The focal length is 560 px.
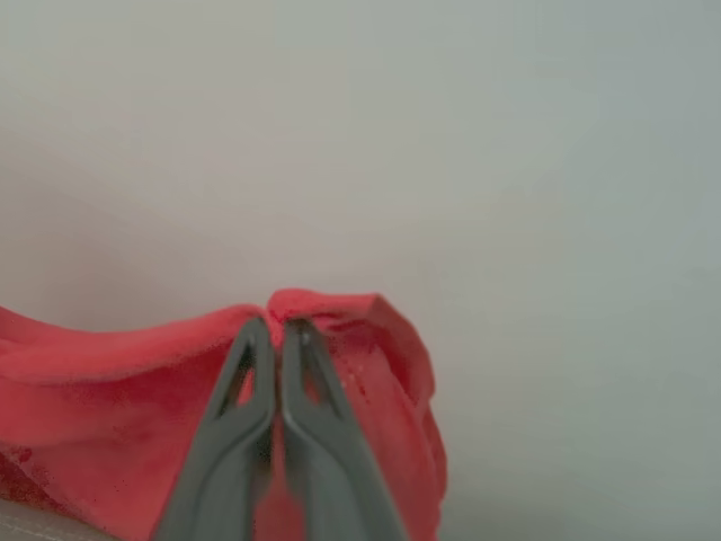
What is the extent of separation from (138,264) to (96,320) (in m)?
0.060

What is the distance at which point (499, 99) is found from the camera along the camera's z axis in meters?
0.240

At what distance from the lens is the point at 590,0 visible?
0.219m

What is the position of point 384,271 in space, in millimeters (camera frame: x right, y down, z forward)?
(11, 0, 289)

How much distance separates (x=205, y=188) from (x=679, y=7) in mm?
207

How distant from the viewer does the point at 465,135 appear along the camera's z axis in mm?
248

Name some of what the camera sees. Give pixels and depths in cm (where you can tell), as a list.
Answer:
- red cloth (5, 387)
- pale wall (567, 186): 25.6 cm

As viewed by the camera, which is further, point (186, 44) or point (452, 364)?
point (452, 364)

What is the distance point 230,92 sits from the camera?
0.815 feet

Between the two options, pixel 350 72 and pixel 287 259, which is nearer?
pixel 350 72

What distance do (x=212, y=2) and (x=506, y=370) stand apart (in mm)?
234

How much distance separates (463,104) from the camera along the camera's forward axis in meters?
0.242

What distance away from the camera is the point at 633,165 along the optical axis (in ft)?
0.814

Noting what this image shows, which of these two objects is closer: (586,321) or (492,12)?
(492,12)

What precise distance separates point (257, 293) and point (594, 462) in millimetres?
223

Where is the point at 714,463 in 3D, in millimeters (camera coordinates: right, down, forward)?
(197, 109, 330)

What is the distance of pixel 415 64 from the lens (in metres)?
0.236

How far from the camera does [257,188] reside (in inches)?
10.71
